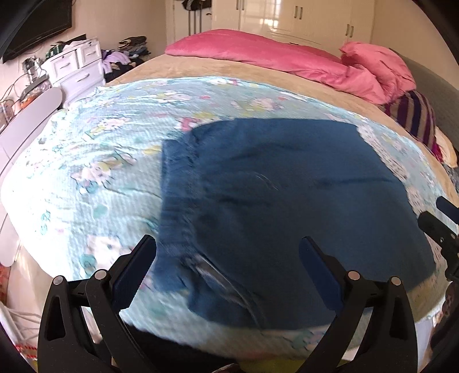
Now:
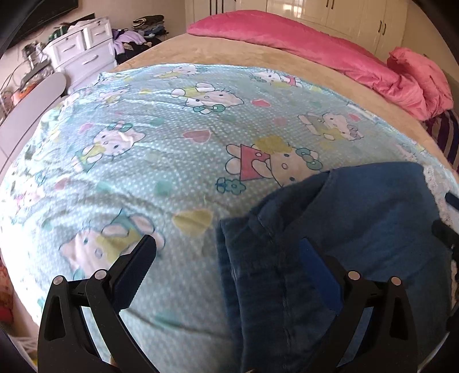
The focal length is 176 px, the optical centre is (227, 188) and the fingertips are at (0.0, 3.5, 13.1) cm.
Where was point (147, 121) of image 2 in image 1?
[133, 112]
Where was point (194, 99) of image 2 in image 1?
[162, 99]
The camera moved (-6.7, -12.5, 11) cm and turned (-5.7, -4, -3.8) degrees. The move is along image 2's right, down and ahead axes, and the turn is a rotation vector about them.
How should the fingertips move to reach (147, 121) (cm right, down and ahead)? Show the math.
Match in image 1: (133, 112)
Lens distortion: too large to triangulate
Depth ≈ 22.3 cm
Right of the camera ≈ -11.6 cm
Down from the camera ≈ -9.7 cm
From the fingertips = (right, down, depth) − fingertips = (-11.6, -9.7, 22.3) − (0.0, 3.5, 13.1) = (-11.6, -13.2, 9.2) cm
Between the fingers? no
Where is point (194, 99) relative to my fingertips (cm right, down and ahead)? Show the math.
Match in image 1: (162, 99)
Lens distortion: too large to triangulate
Depth ≈ 25.6 cm
Right of the camera ≈ -5.4 cm
Down from the camera ≈ -14.5 cm
From the fingertips = (right, down, depth) − fingertips = (-5.4, -14.5, 25.6) − (0.0, 3.5, 13.1) = (-5.4, -18.0, 12.5) cm
Between the fingers? no
